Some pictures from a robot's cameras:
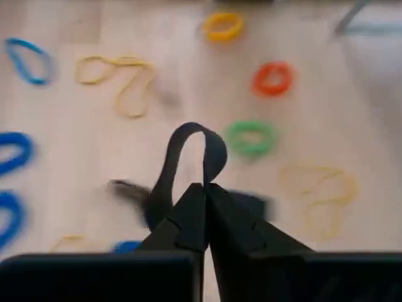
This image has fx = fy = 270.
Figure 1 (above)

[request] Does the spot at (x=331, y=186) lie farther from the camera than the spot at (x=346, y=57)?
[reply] no
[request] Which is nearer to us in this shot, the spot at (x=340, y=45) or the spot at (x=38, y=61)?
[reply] the spot at (x=38, y=61)
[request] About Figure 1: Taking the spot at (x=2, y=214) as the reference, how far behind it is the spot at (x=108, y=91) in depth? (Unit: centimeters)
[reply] approx. 7 centimeters
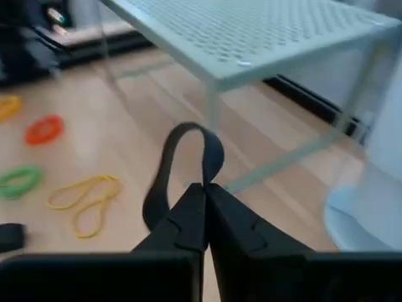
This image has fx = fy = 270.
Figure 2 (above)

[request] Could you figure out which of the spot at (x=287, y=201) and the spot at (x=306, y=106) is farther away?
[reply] the spot at (x=306, y=106)
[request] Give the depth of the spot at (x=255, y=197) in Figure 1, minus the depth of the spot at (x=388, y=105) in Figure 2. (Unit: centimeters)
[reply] 7 centimeters
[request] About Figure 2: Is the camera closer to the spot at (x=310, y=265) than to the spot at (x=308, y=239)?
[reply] yes
